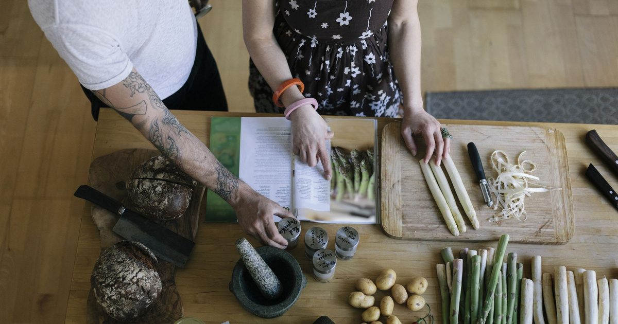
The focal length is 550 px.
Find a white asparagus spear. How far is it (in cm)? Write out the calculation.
Pixel: (439, 198)
Edge pixels: (421, 160), (457, 235)
Span in the image = sqrt((457 - 421)^2 + (235 - 160)^2) = 83 px
Actual span: about 21.1 cm
Distance from the camera = focal length * actual span / span in the image = 550 * 21.1 / 83 = 139.8 cm
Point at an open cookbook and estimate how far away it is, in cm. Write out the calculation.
Pixel: (294, 176)
Edge pixels: (213, 154), (375, 182)
Span in the image = sqrt((375 - 213)^2 + (182 - 154)^2) = 164 px
Actual span: about 43.4 cm
Distance from the camera = focal length * actual span / span in the image = 550 * 43.4 / 164 = 145.5 cm
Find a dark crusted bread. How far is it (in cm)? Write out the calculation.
Pixel: (160, 189)
Edge pixels: (133, 172), (188, 207)
Span in the image = sqrt((188 - 133)^2 + (207 - 172)^2) = 65 px
Actual span: about 15.5 cm
Distance from the camera = focal length * actual span / span in the image = 550 * 15.5 / 65 = 131.2 cm
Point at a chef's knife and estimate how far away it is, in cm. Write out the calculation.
Pixel: (141, 228)
Edge pixels: (77, 189), (187, 258)
Span in the image = sqrt((187 - 77)^2 + (258 - 189)^2) = 130 px
Actual span: about 31.6 cm
Distance from the camera = focal length * actual span / span in the image = 550 * 31.6 / 130 = 133.7 cm
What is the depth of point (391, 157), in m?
1.448
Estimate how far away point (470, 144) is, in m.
1.435
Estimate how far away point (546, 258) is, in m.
1.347
